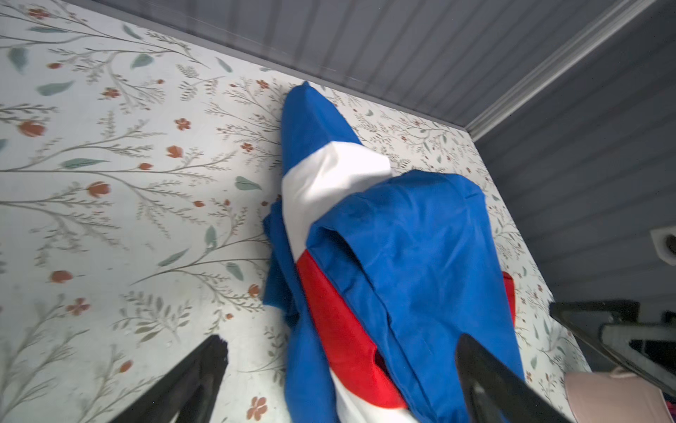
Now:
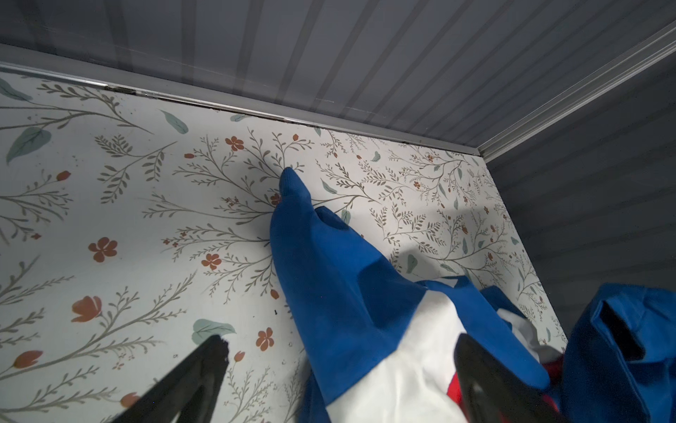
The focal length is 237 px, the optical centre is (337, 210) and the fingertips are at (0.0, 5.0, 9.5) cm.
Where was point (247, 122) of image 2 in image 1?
[271, 73]
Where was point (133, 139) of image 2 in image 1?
[199, 70]
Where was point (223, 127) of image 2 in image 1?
[255, 73]
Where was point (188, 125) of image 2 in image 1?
[232, 68]
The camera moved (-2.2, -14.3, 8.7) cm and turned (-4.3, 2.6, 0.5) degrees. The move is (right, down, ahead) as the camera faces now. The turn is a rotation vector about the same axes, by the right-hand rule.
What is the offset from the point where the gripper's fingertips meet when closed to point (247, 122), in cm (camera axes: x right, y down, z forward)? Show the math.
Match in image 1: (271, 73)
Lens distortion: small, but non-square pixels can throw off triangulation
Depth ≈ 28.6 cm
Right of the camera ≈ -10.9 cm
Down from the camera ≈ -10.0 cm
Offset = (right, down, depth) - fingertips = (-10.9, -10.0, 28.6) - (0.0, 5.0, 9.5) = (-10.9, -15.0, 19.1) cm
Between the fingers? no
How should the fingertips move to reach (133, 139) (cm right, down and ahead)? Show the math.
Match in image 1: (199, 70)
Lens distortion: small, but non-square pixels can throw off triangulation
Depth ≈ 21.7 cm
Right of the camera ≈ -18.7 cm
Down from the camera ≈ -6.1 cm
Offset = (right, down, depth) - fingertips = (-18.7, -6.1, 21.7) - (0.0, 5.0, 9.5) = (-18.7, -11.1, 12.2) cm
Between the fingers? no
